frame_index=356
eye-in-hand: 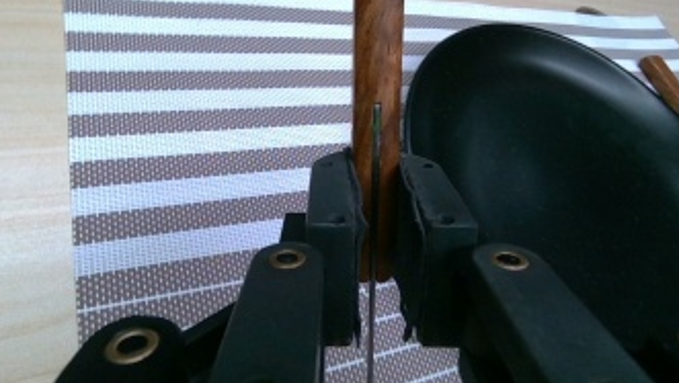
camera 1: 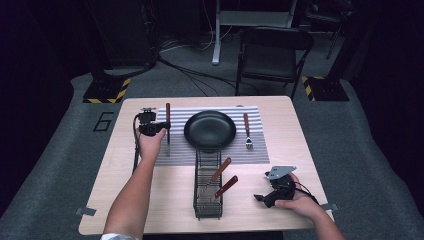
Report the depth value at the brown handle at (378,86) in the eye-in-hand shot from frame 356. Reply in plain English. Approximately 3.7 inches.
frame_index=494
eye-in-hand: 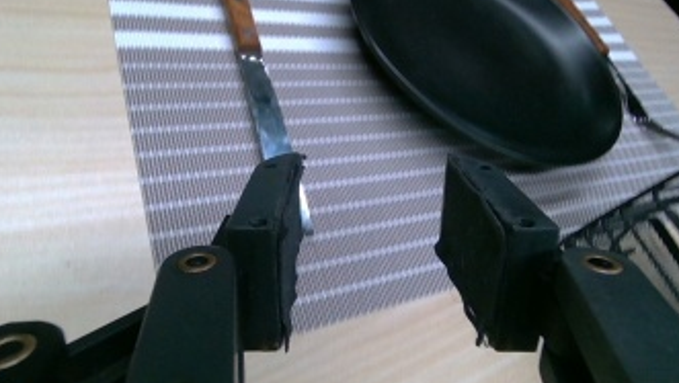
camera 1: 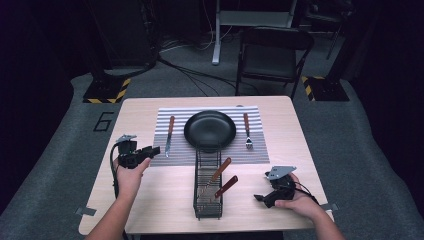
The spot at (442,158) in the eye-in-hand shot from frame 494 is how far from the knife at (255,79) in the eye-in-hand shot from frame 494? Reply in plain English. Approximately 4.5 inches.
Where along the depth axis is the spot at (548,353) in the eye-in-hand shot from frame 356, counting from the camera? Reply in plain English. About 2.1 inches.
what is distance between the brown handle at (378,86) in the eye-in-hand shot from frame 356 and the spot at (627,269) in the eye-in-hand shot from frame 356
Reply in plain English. 7.9 inches or so.
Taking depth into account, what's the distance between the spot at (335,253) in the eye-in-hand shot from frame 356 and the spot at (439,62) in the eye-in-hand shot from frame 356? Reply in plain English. About 6.9 inches.
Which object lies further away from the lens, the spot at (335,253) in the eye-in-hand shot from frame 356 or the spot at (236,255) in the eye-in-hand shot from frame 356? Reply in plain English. That's the spot at (236,255) in the eye-in-hand shot from frame 356.
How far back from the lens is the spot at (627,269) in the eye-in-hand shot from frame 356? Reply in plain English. Depth: 8.9 inches.
